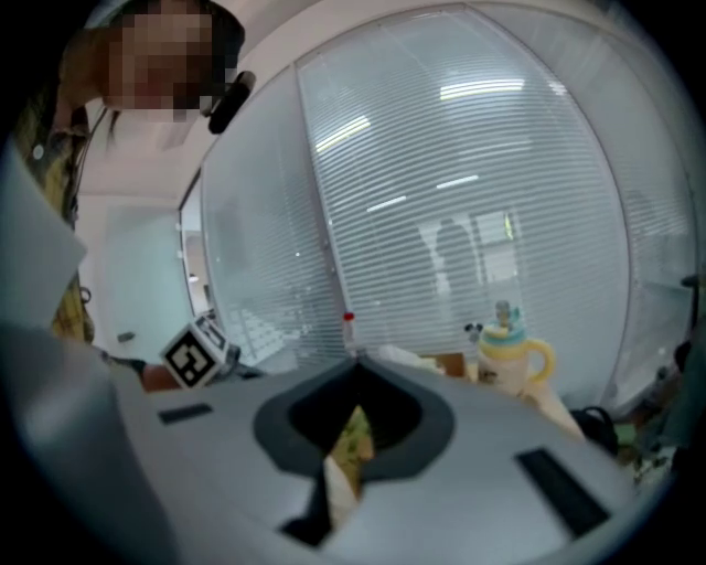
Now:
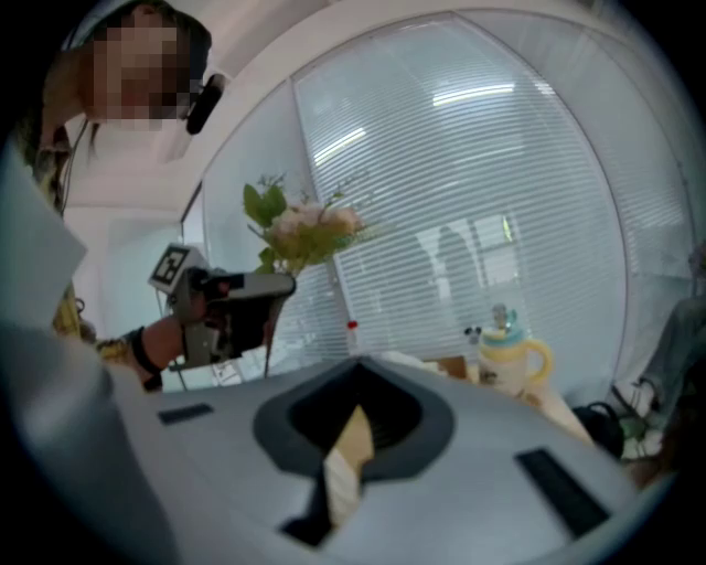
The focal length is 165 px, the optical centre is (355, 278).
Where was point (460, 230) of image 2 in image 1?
[462, 223]
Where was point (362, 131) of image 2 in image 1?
[366, 121]
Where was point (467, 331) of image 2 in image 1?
[467, 328]
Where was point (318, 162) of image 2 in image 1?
[319, 149]
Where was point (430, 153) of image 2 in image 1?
[435, 145]
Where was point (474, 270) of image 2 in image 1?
[474, 266]
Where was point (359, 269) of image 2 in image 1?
[357, 260]
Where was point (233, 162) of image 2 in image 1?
[233, 149]
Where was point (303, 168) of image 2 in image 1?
[304, 155]
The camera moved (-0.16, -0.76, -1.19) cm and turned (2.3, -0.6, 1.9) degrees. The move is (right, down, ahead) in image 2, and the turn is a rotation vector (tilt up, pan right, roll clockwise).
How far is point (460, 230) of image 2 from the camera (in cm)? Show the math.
In image 1: (462, 223)
Lens distortion: too large to triangulate
Estimated depth: about 41.4 cm
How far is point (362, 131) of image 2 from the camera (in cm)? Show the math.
In image 1: (366, 121)
Lens distortion: too large to triangulate
Estimated depth: about 49.7 cm
